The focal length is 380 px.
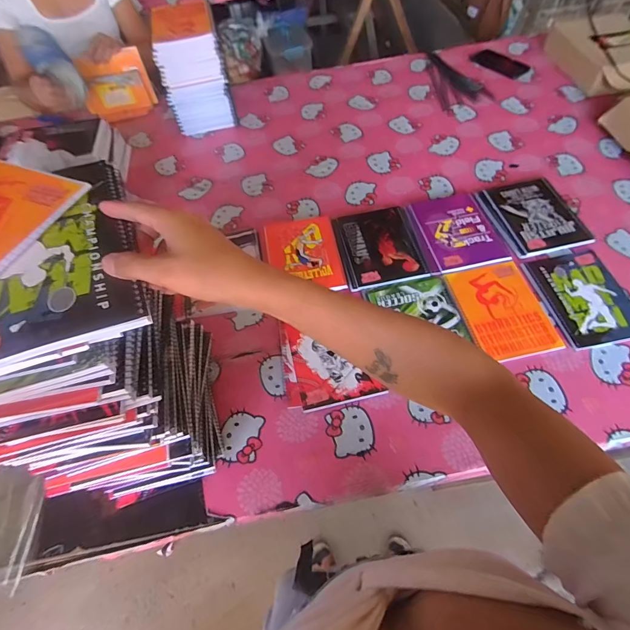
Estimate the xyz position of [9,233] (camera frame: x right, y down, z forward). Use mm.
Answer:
(-259, -69, 322)

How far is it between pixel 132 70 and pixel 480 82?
1.019 meters

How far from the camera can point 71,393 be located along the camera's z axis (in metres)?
0.323

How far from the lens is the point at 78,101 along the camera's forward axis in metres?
1.031

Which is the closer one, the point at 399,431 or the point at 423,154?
the point at 399,431

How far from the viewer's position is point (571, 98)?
106.3cm

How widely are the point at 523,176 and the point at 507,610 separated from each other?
92.1 cm

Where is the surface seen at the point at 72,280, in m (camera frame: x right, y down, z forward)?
(-0.192, -0.027, 0.302)

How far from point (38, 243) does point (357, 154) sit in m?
0.830

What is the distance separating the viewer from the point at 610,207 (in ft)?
2.769

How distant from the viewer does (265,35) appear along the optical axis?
2.167 metres

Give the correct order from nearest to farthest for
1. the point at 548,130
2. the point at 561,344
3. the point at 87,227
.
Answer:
the point at 87,227, the point at 561,344, the point at 548,130

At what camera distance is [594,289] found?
729 millimetres

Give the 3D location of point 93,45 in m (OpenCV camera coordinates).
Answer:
(-0.609, -0.742, 1.044)

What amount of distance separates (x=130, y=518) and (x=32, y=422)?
327mm

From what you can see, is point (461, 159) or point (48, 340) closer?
point (48, 340)

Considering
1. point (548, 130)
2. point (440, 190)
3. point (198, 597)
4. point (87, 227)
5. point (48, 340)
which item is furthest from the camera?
point (198, 597)

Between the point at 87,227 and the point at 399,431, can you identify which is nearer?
the point at 87,227

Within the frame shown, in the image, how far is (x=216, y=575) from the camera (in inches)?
50.76

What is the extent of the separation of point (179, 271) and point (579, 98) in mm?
1265

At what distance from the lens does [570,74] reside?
1075 millimetres

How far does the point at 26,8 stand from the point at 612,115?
1.620 m

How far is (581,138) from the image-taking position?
3.190 feet
